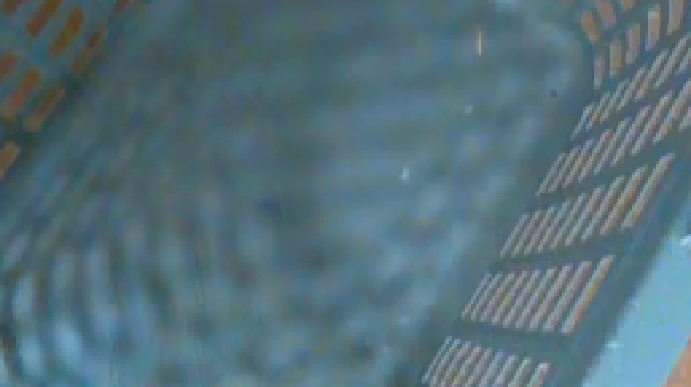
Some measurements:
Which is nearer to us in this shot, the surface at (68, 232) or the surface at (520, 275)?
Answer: The surface at (520, 275).
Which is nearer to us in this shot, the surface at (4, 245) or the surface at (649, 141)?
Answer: The surface at (649, 141).
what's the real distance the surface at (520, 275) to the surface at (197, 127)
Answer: 8.2 inches.
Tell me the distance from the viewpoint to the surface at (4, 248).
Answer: 19.0 inches.
